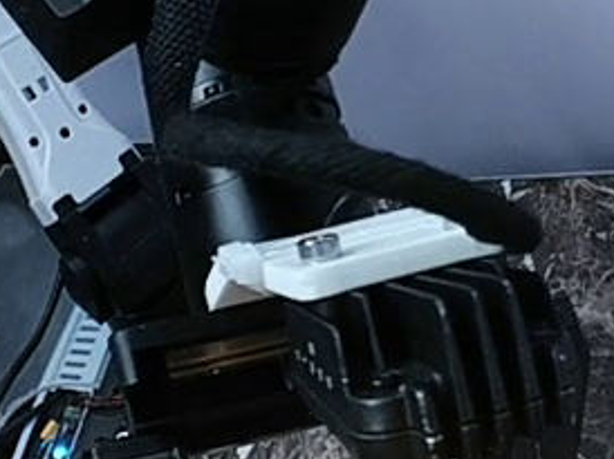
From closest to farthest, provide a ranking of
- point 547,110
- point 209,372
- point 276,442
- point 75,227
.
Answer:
point 209,372, point 75,227, point 276,442, point 547,110

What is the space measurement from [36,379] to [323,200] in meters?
0.413

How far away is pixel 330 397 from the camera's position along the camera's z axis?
112 mm

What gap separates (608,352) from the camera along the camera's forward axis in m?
0.460

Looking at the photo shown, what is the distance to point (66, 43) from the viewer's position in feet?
0.714

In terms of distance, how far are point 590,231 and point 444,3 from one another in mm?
204

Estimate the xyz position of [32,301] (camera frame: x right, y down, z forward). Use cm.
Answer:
(-21.8, 6.1, 58.6)

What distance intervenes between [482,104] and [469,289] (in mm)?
535

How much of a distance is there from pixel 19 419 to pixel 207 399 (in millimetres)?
369

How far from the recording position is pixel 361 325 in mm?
108

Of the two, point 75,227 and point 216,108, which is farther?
point 75,227

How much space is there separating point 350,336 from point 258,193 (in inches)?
3.35

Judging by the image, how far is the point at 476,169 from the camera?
66.3cm

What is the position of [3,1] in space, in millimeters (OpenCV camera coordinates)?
(-103, -71, 234)

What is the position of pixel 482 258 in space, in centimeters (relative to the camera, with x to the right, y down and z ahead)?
(2.6, 0.5, 11.4)

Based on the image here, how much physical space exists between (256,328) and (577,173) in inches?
21.09

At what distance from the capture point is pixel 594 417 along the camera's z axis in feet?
1.414

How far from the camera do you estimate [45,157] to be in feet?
1.324

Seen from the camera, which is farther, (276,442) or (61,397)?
(61,397)

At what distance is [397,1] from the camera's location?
1.833 feet

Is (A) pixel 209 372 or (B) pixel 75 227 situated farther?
(B) pixel 75 227

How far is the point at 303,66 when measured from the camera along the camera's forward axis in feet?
0.606

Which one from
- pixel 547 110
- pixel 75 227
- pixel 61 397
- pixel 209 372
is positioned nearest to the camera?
pixel 209 372
